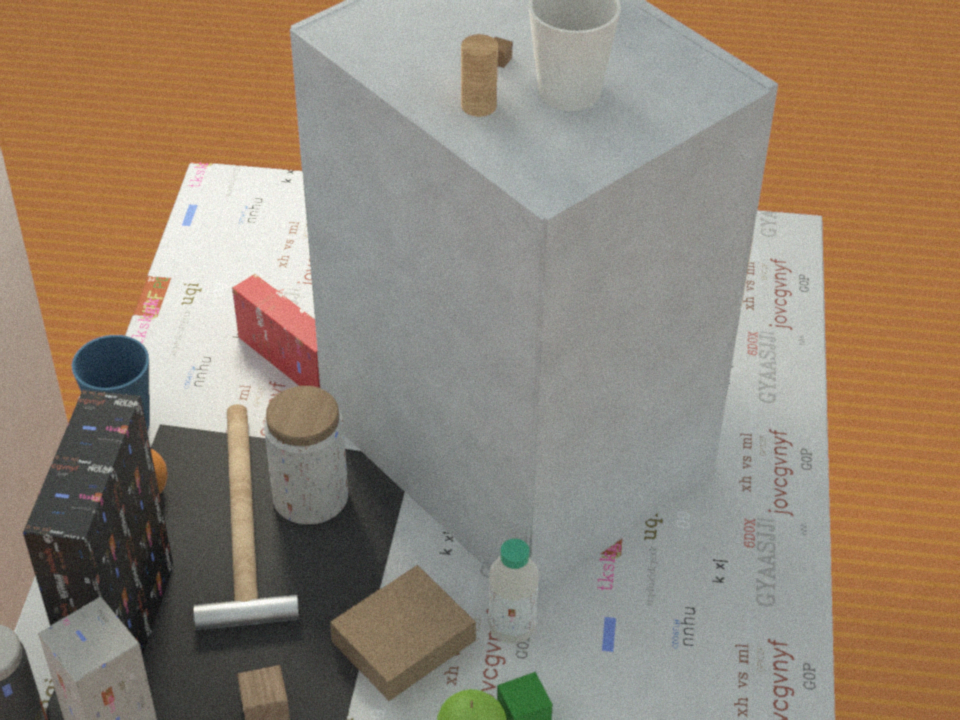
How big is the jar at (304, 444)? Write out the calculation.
True span ≈ 16.2 cm
Edges: (300, 386), (310, 523)
Span in pixels = √((310 - 300)² + (523 - 386)²) = 137 px
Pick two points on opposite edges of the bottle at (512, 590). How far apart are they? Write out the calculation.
True span ≈ 5.0 cm
Edges: (489, 589), (537, 592)
Span in pixels = √((537 - 489)² + (592 - 589)²) = 48 px
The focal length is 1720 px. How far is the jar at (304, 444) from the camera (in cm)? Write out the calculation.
Depth = focal length × true span / span in pixels = 1720 × 16.2 / 137 = 203.4 cm
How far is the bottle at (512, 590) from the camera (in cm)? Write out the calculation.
Depth = focal length × true span / span in pixels = 1720 × 5.0 / 48 = 179.2 cm
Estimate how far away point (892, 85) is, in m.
3.95
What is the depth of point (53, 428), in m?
2.79
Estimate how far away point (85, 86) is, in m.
3.92
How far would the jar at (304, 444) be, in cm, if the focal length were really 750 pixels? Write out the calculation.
Depth = focal length × true span / span in pixels = 750 × 16.2 / 137 = 88.7 cm
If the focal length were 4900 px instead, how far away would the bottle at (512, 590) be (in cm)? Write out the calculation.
Depth = focal length × true span / span in pixels = 4900 × 5.0 / 48 = 510.4 cm
